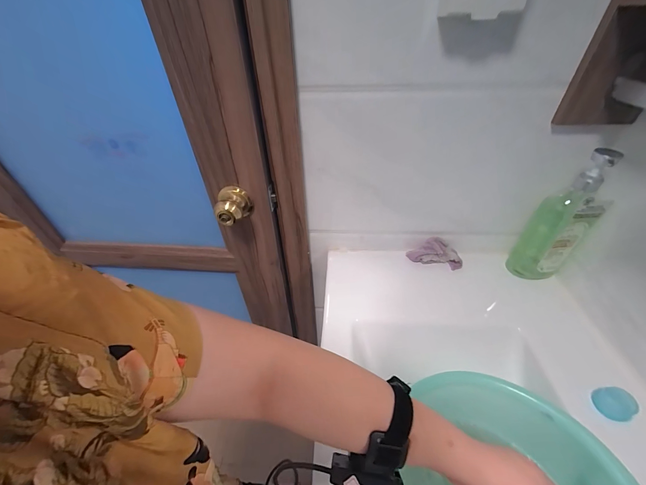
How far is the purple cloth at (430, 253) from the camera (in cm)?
63.4
